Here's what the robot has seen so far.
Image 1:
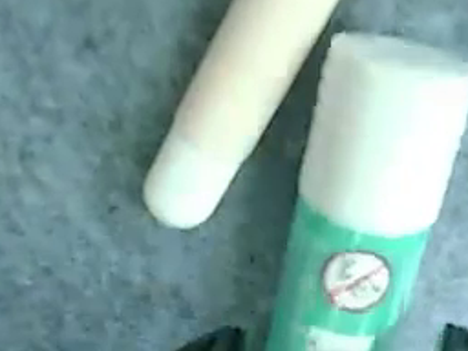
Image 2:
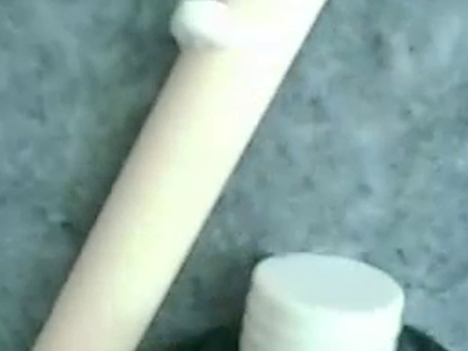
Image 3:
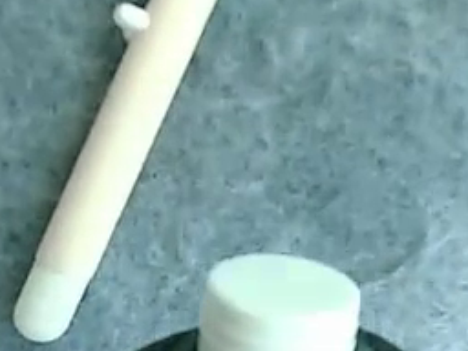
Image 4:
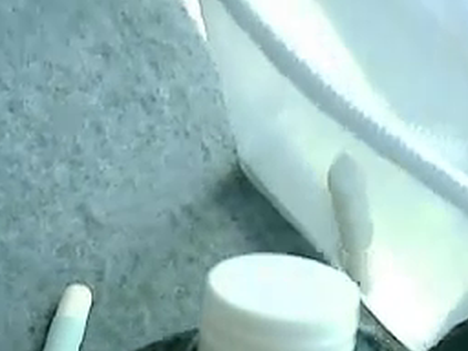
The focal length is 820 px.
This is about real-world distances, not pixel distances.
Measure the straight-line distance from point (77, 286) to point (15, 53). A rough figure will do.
roughly 0.12 m
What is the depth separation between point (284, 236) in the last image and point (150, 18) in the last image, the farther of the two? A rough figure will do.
roughly 0.06 m
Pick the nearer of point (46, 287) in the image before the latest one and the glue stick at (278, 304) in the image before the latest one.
the glue stick at (278, 304) in the image before the latest one
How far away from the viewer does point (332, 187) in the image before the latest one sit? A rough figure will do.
roughly 0.18 m
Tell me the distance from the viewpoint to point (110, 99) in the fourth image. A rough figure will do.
roughly 0.37 m
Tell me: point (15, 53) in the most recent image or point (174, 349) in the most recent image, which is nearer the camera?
point (174, 349) in the most recent image
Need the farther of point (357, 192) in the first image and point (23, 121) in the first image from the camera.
point (23, 121) in the first image
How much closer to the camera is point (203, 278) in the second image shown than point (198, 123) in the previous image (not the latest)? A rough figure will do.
0.06 m
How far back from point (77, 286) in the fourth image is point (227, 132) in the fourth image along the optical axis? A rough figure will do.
roughly 0.07 m
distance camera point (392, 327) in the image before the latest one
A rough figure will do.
roughly 0.18 m
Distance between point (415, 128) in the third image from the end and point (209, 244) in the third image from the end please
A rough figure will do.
roughly 0.03 m
